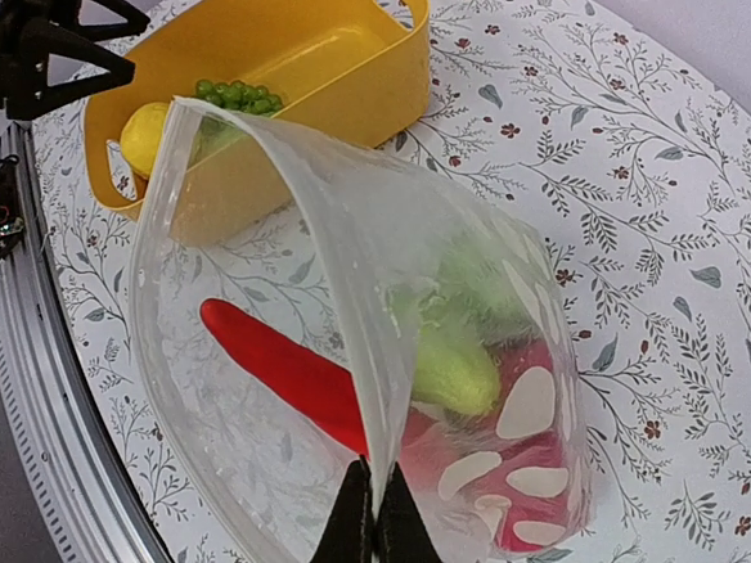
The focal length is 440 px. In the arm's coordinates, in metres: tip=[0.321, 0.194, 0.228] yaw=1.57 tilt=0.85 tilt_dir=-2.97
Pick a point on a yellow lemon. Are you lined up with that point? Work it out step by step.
Yellow lemon: at (142, 133)
Where the gripper would land if lowered straight down: (434, 439)
Gap right in the image ≈ -0.226 m
Gap up in the image ≈ 0.245 m
Image right, in the arm's axes = (cos(yaw), sin(yaw)) = (cos(1.57), sin(1.57)) = (0.001, 1.000)
Image up, in the arm's axes = (-sin(yaw), cos(yaw)) = (-1.000, 0.001)
Move = gap right × image right + gap up × image up = -0.226 × (0.001, 1.000) + 0.245 × (-1.000, 0.001) = (-0.245, -0.226) m
Target = tip + move = (0.321, 0.194) + (-0.245, -0.226) = (0.076, -0.032) m
Distance to move = √((-0.245)² + (-0.226)²) = 0.333 m
Lined up (within 0.02 m)? 0.333 ≥ 0.02, so no
